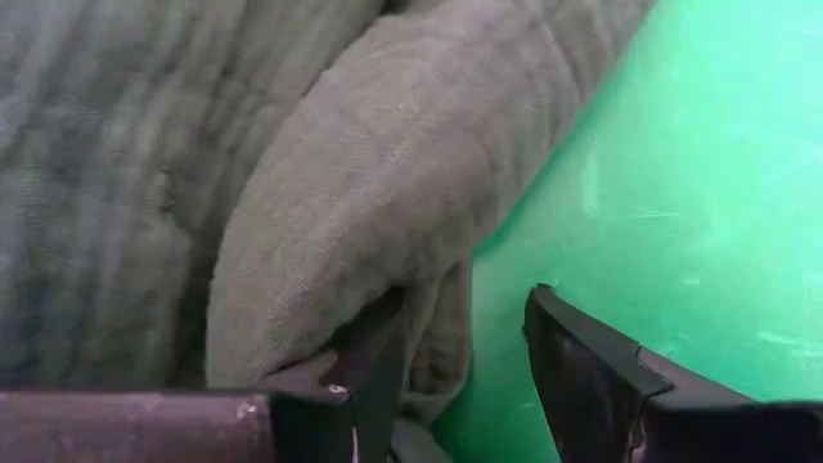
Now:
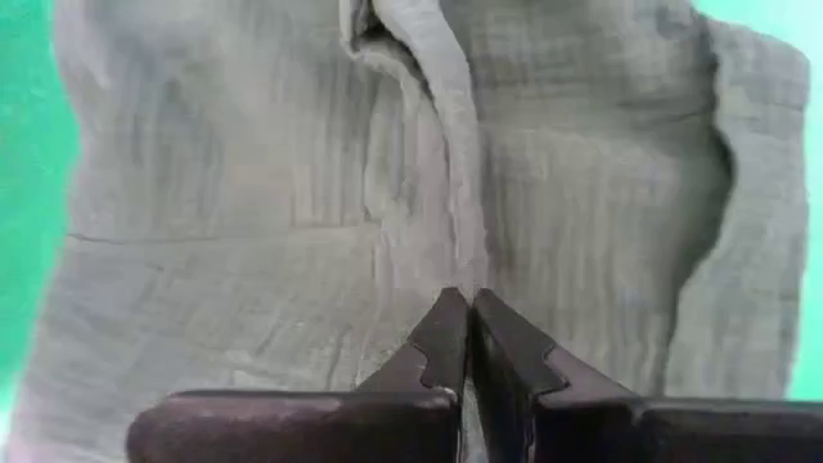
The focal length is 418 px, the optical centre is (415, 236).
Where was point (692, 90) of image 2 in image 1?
out of view
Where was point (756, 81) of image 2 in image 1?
out of view
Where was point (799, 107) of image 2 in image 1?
out of view
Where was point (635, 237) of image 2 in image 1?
out of view
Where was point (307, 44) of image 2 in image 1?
out of view
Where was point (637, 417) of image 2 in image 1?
on the gripper
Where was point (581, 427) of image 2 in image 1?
on the gripper
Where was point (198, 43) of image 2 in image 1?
out of view
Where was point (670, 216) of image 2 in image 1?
out of view
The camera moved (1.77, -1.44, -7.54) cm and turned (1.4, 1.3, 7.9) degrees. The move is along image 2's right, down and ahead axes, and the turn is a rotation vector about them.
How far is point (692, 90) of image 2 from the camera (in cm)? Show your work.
Same point in image 1: out of view, so can't triangulate
Estimated depth: about 15.2 cm
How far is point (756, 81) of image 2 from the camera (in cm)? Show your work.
Same point in image 1: out of view, so can't triangulate
Estimated depth: about 14.7 cm
